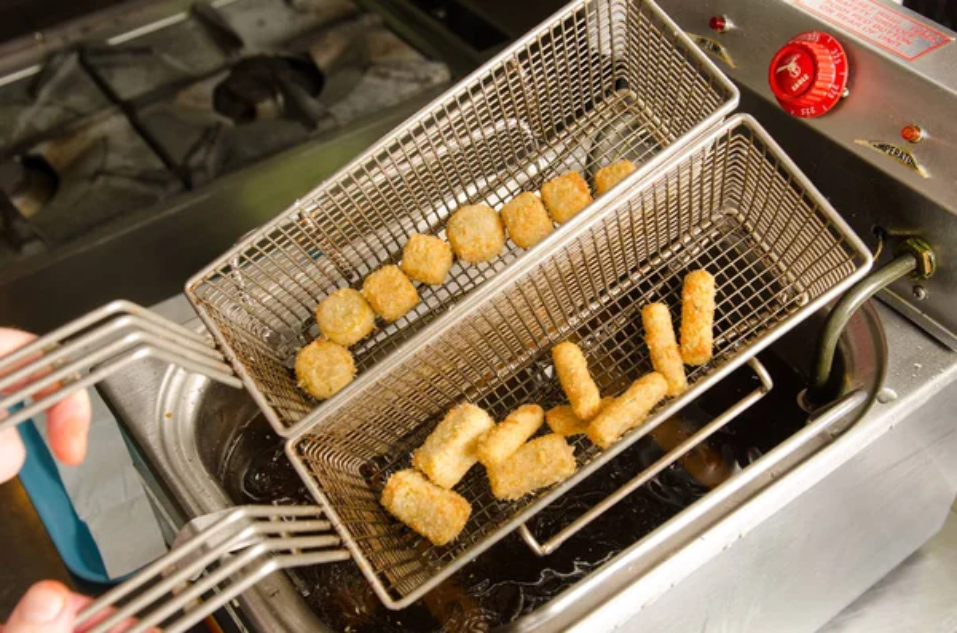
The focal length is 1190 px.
How far into the scene is the basket handle at <653, 469>, counting from the camera? Give it in centimeters. Leave out the unit.

65.4

From the camera, how far is the golden fried food piece at <697, 318>? Give it in centimeters. Leave out the unit.

68.4

What's the distance from my viewpoint to the red control knob? Give it in centimeters. Leave out the unit.

64.7

